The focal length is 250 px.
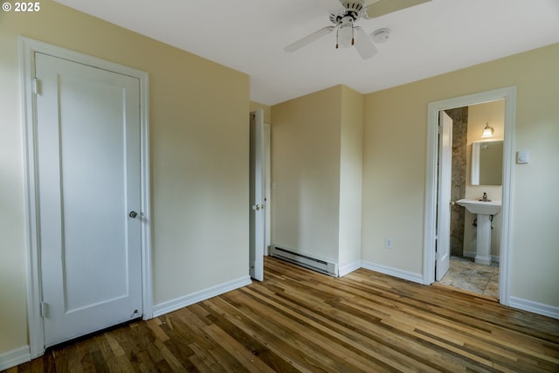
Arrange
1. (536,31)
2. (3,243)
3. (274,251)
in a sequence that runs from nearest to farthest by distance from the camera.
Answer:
(3,243)
(536,31)
(274,251)

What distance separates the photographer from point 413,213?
3.17 meters

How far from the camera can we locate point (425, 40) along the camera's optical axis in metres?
2.20

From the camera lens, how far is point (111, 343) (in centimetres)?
193

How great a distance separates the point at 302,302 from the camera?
2.61 metres

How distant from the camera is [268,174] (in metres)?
4.20

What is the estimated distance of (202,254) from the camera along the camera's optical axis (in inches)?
103

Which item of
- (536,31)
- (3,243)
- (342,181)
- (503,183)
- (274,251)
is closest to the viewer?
(3,243)

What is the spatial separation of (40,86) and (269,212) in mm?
3083

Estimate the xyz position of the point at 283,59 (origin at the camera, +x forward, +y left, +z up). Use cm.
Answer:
(259, -4, 129)

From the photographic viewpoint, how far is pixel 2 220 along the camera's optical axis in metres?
1.64

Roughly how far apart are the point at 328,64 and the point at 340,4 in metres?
0.90

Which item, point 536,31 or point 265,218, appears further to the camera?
point 265,218

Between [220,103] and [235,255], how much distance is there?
170 cm

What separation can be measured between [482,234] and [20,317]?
5214mm

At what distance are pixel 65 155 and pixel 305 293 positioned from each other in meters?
2.52

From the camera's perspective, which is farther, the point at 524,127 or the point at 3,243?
the point at 524,127

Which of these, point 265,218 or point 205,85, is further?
point 265,218

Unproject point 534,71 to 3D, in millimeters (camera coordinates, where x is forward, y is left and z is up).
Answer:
(2367, -2372, 1074)

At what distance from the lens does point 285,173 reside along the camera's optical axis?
398 centimetres

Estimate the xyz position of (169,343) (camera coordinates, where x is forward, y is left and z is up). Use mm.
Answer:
(1945, 846, -1204)

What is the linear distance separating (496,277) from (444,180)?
1449 mm

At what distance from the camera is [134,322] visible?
7.21 ft
